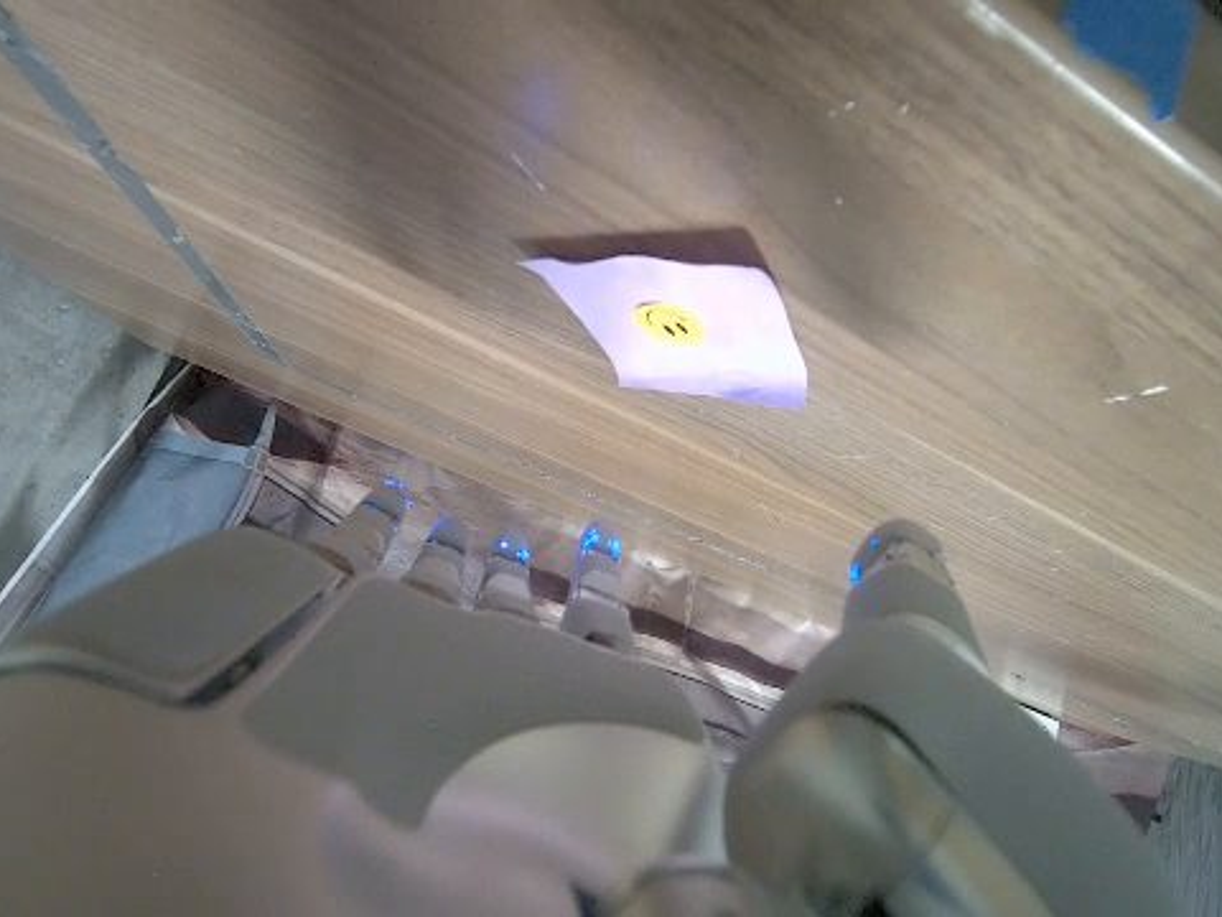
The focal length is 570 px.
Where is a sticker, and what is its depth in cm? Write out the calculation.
Position in the image: (670, 322)
Edge pixels: (636, 312), (704, 335)
Apparent size = √((704 − 636)² + (335 − 312)²) = 72 px
True size ≈ 2.3 cm
Distance from the camera = focal length × true size ÷ apparent size = 570 × 2.3 ÷ 72 = 18.2 cm
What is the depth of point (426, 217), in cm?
18.1
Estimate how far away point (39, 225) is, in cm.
36.2
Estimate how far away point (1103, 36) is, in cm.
8.0
